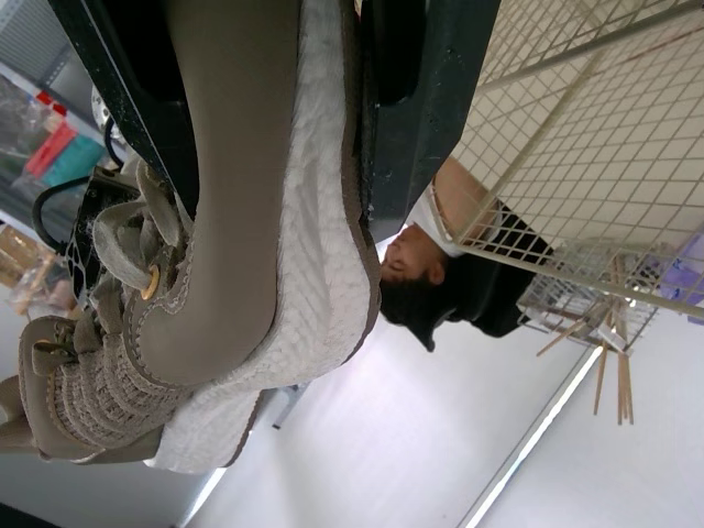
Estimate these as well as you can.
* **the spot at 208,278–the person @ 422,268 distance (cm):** 98.4
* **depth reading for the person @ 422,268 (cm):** 103.3
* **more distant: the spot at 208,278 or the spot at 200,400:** spot at 200,400
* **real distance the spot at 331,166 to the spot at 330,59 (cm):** 1.5
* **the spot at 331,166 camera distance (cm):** 6.5
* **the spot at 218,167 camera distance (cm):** 6.1
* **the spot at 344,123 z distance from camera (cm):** 6.4
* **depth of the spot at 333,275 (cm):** 7.3
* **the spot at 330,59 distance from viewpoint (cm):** 6.0
